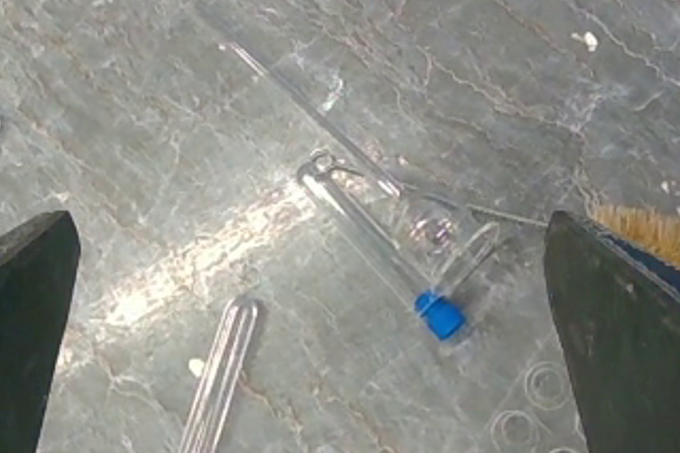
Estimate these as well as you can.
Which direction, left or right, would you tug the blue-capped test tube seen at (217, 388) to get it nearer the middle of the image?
right
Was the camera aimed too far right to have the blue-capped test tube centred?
yes
